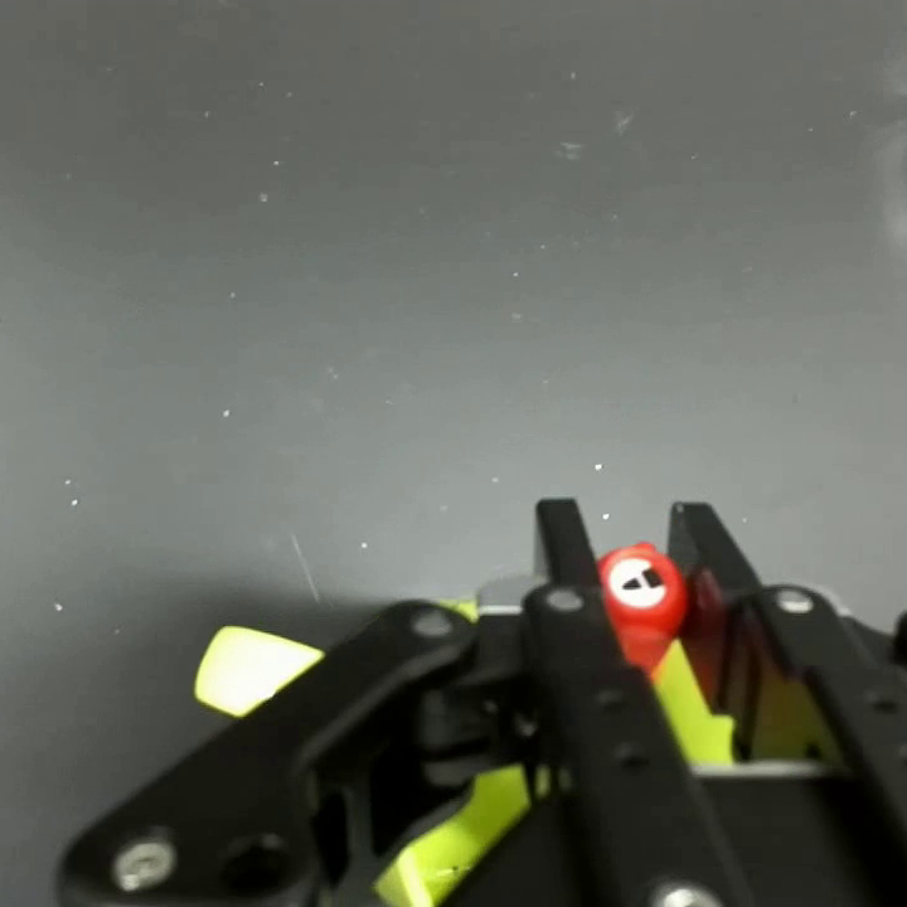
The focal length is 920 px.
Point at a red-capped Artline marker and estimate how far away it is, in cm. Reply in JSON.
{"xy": [641, 581], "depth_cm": 15.5}
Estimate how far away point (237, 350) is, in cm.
27.9
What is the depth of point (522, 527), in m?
0.305
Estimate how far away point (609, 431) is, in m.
0.324
